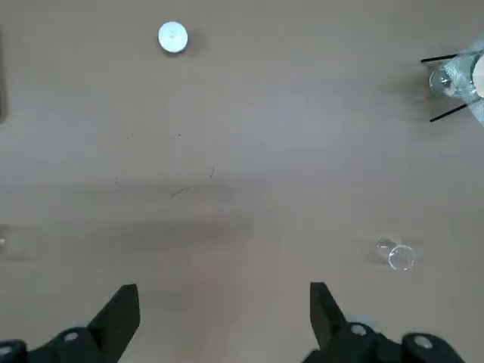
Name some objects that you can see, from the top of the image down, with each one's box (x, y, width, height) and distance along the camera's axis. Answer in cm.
- white round cap: [158, 21, 30, 32]; 52.7 cm
- small clear glass: [429, 65, 32, 33]; 54.5 cm
- small clear glass: [377, 238, 40, 33]; 59.6 cm

